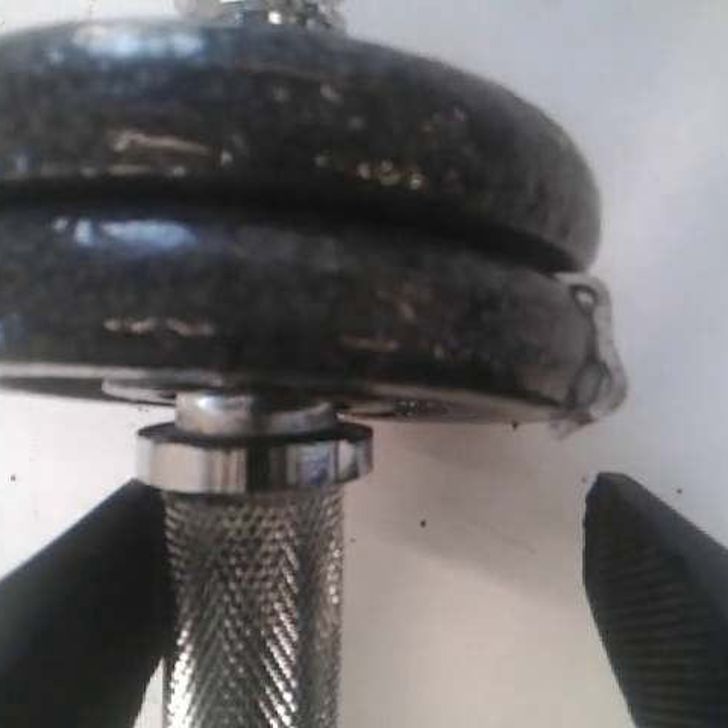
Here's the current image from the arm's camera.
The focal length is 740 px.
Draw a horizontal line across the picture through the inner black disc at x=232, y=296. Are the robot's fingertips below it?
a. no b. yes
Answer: b.
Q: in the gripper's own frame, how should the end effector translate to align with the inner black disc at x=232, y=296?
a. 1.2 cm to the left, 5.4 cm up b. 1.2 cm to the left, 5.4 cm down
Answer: a.
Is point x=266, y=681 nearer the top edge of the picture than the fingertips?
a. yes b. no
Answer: b.
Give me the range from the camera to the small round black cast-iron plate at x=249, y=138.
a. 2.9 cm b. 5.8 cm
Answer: b.
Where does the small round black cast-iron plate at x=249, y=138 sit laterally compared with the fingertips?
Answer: 1.1 cm to the left.
